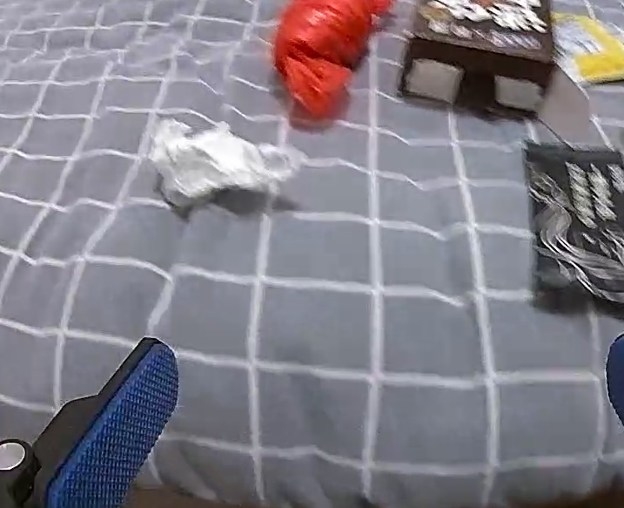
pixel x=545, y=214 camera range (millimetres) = 241
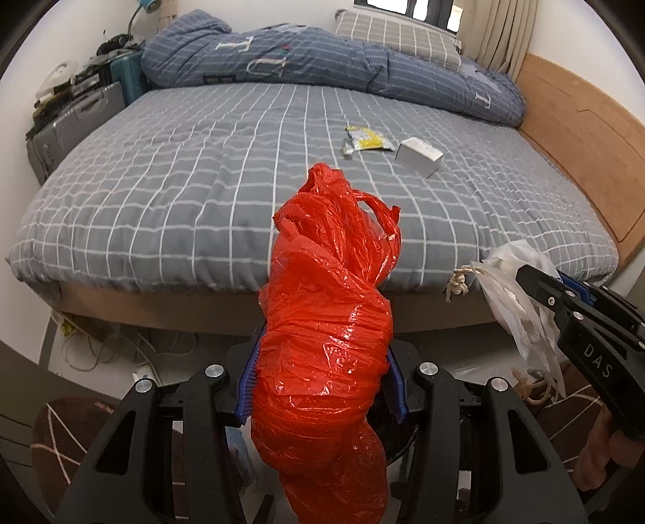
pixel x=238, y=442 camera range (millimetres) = 488
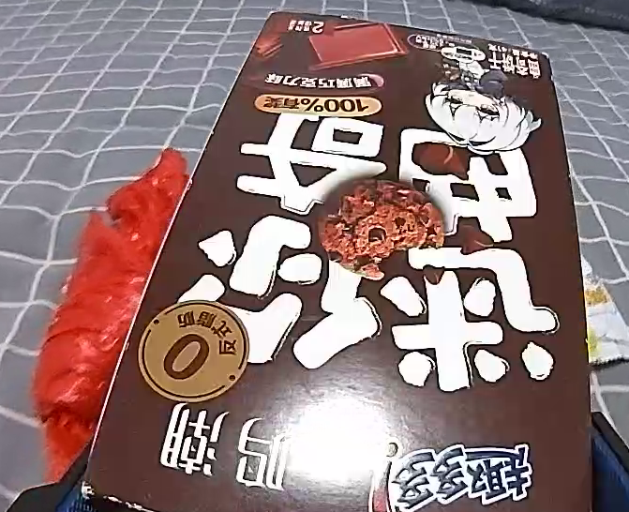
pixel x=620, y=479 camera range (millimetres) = 82
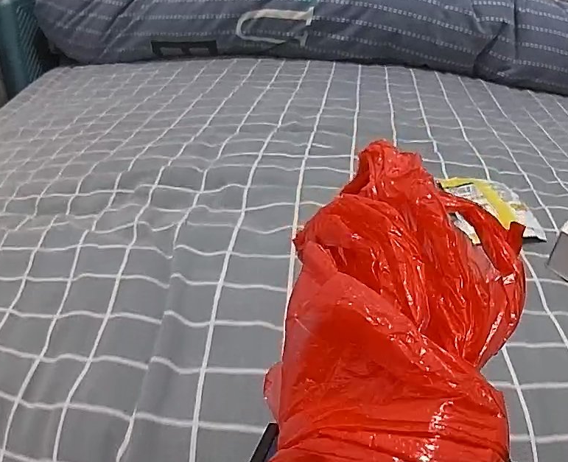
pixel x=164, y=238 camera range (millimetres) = 371
